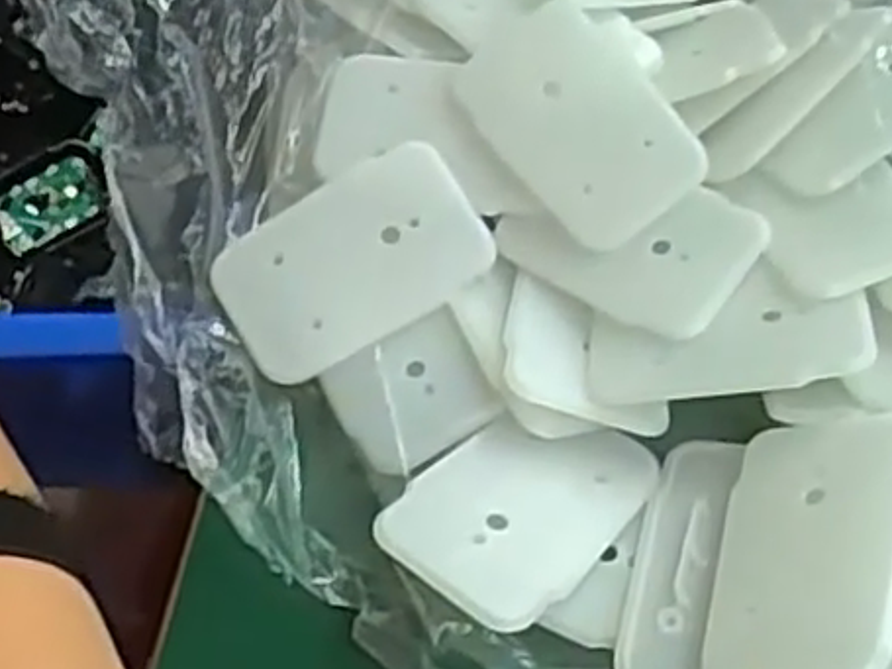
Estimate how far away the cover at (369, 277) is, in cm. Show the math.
Opposite edges: (236, 331), (467, 198)
Physical size: about 7.1 cm
Size in the image = sqrt((467 - 236)^2 + (331 - 198)^2) = 267 px
Focal length: about 1200 px
Distance = focal length * physical size / size in the image = 1200 * 7.1 / 267 = 31.9 cm
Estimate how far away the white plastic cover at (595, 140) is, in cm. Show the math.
Opposite edges: (499, 27), (659, 217)
Physical size: about 6.8 cm
Size in the image = sqrt((659 - 499)^2 + (217 - 27)^2) = 248 px
Distance = focal length * physical size / size in the image = 1200 * 6.8 / 248 = 32.9 cm
